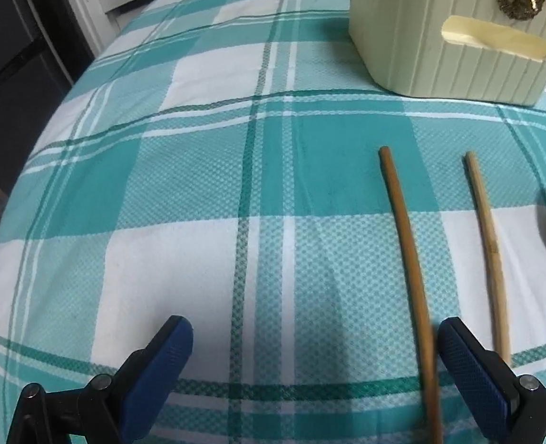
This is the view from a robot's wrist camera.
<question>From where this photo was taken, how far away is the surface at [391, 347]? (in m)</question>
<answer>0.101 m</answer>
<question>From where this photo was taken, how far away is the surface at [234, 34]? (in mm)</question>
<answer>252 mm</answer>
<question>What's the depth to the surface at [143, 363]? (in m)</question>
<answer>0.078 m</answer>
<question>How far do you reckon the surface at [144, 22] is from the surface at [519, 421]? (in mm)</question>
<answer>557 mm</answer>
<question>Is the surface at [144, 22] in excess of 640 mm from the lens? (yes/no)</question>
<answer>No</answer>
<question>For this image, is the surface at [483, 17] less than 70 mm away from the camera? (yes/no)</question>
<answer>No</answer>
